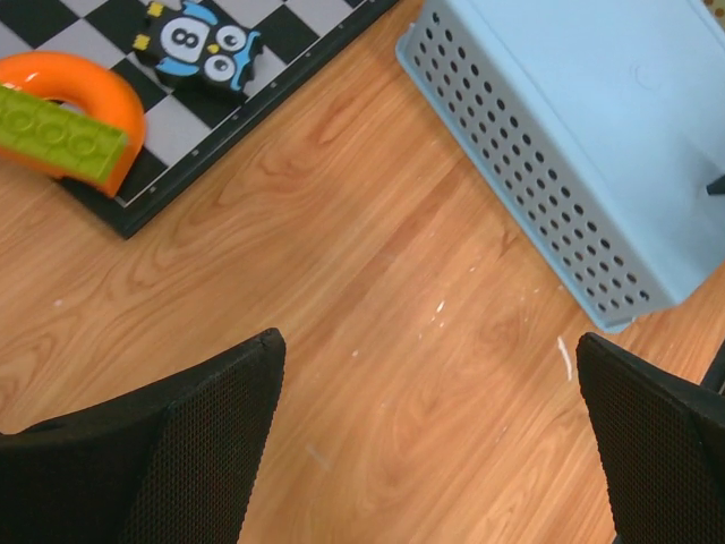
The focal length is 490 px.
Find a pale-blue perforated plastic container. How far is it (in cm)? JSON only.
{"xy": [600, 99], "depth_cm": 32.8}
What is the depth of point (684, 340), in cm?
41.1
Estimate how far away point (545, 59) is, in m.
0.322
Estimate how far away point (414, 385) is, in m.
0.343
